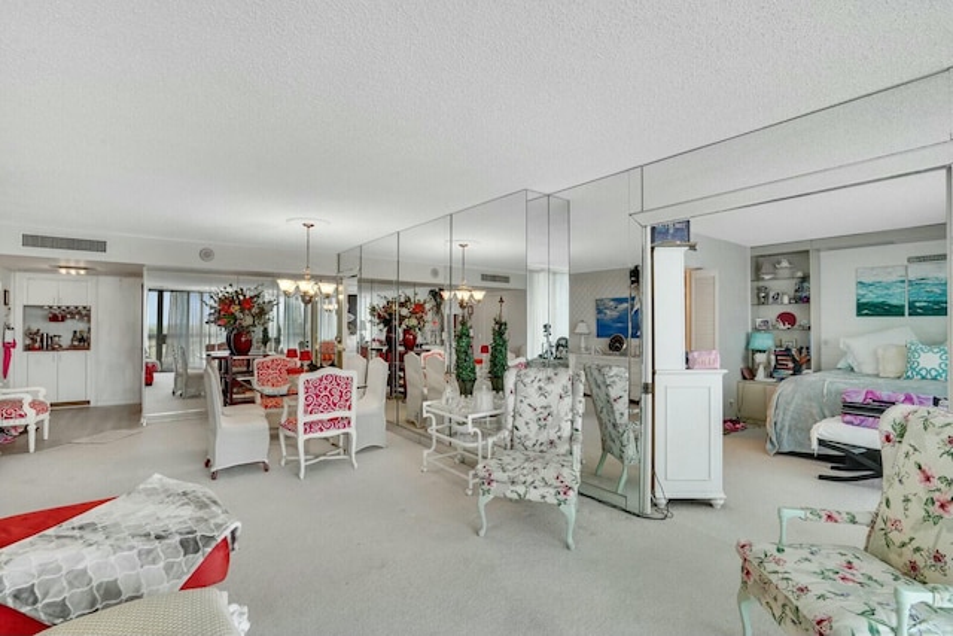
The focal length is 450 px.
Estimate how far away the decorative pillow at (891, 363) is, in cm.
441.4
